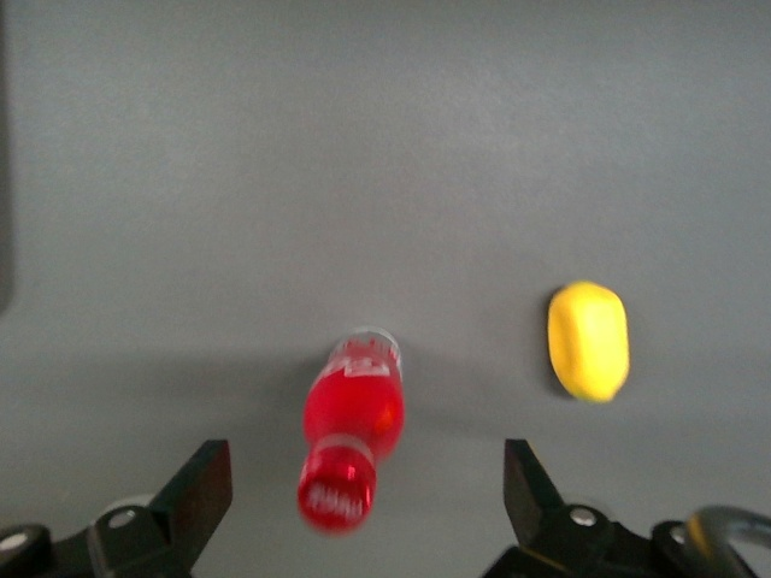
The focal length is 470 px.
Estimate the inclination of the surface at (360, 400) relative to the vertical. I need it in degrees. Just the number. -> 19
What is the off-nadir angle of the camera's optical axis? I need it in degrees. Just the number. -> 5
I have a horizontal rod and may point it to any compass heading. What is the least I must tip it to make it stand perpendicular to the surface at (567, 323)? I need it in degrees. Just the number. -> 25
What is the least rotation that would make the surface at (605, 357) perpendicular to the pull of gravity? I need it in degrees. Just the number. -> 4
